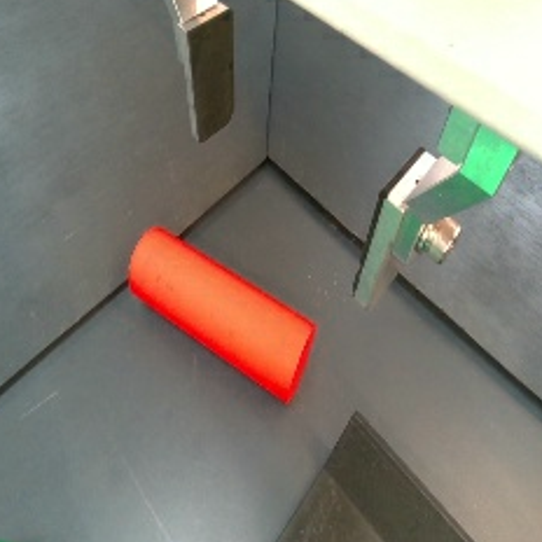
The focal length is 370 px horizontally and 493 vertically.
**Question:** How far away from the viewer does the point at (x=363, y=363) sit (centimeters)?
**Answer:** 30.9 cm.

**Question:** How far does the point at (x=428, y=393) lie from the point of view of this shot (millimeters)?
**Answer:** 299 mm.

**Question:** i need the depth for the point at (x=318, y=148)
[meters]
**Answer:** 0.379 m.

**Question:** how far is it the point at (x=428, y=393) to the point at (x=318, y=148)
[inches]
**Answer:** 8.0 in.

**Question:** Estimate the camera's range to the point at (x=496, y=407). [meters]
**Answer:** 0.295 m.

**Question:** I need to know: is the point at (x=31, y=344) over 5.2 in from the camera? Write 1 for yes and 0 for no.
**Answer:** 1

